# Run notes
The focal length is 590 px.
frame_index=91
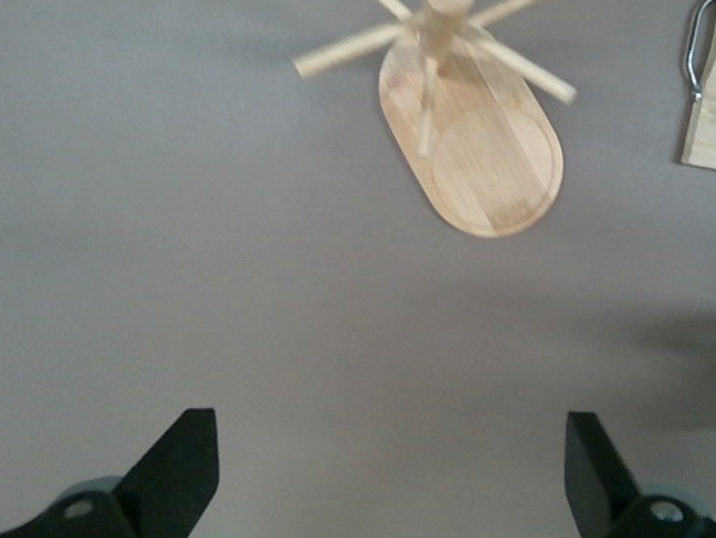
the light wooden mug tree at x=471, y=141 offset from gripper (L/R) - 5 cm to the right
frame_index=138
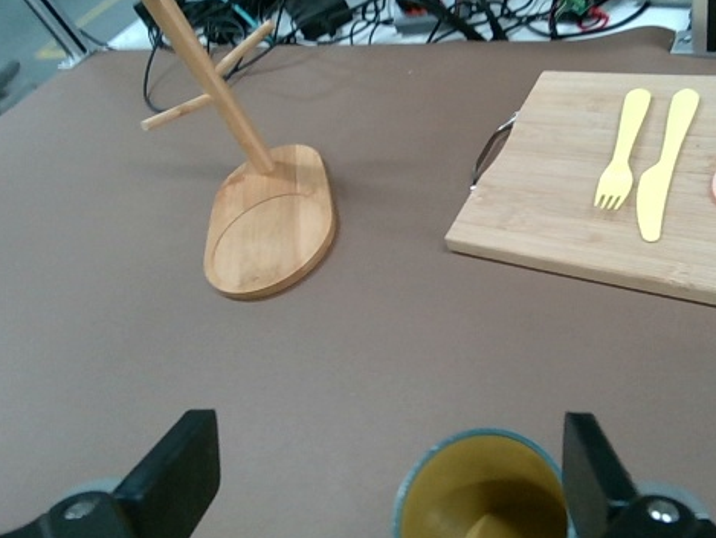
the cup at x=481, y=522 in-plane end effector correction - 4 cm to the right, 13 cm down
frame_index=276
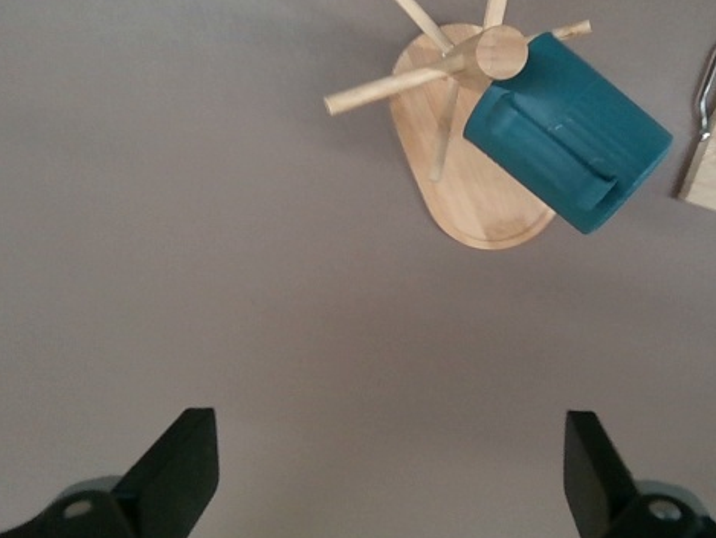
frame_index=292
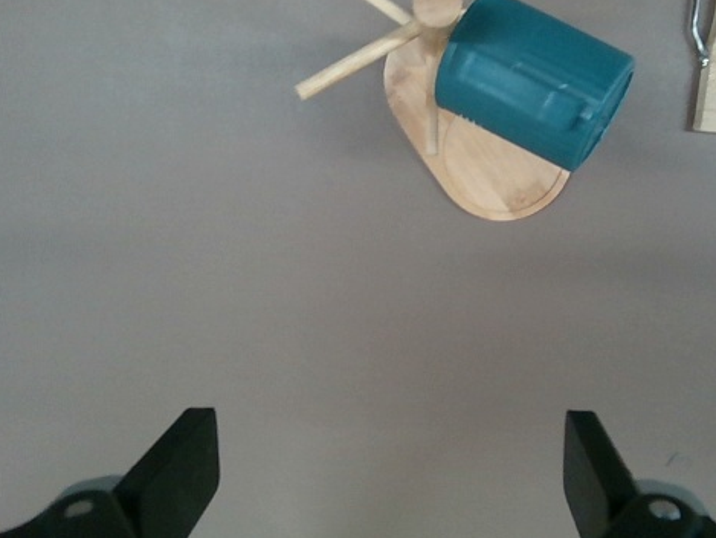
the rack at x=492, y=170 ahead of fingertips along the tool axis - 43 cm
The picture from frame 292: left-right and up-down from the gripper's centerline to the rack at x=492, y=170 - 7 cm to the right, 8 cm up
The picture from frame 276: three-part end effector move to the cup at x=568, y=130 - 8 cm to the right, 10 cm up, 16 cm forward
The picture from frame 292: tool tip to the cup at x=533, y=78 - 22 cm
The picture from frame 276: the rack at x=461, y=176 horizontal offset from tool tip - 4 cm to the right
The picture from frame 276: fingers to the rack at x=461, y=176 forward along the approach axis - 41 cm
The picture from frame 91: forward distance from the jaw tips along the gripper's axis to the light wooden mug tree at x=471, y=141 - 42 cm
